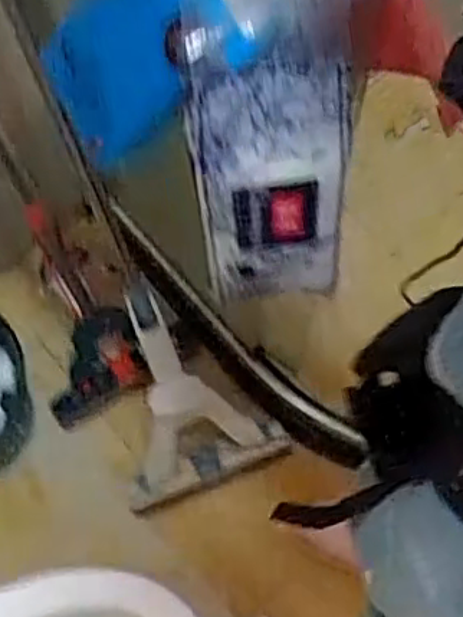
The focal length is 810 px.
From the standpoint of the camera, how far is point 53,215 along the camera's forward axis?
48.50 inches

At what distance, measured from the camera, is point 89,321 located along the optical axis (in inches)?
54.45

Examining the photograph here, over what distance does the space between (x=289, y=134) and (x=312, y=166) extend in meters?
0.029

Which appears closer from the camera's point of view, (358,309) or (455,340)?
(455,340)

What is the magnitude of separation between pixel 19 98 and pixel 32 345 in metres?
0.465

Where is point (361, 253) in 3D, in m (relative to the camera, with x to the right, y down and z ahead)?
(0.257, -0.108, 1.588)

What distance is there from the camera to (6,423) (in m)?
1.197

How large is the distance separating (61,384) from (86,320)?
0.455ft

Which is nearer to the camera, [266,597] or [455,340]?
[455,340]

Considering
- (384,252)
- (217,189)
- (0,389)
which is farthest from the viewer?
(384,252)

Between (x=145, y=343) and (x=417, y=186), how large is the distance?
33.39 inches

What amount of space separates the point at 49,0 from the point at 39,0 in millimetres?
14

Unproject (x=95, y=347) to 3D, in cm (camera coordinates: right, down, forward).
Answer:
(-23.2, 6.5, 141.6)

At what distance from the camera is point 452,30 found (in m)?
0.592

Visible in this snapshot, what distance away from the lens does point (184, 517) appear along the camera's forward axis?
137.9 centimetres

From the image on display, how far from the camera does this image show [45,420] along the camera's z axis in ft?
4.797

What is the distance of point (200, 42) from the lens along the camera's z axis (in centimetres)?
47.3

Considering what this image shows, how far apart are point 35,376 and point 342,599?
63.9 centimetres

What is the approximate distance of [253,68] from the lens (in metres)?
0.495

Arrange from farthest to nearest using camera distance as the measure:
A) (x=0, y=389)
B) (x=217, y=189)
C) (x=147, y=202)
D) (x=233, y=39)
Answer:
(x=147, y=202)
(x=0, y=389)
(x=217, y=189)
(x=233, y=39)

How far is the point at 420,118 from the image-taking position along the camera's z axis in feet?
5.567

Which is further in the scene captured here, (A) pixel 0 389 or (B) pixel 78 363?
(B) pixel 78 363

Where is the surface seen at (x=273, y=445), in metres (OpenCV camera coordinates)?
(0.074, 0.233, 1.405)
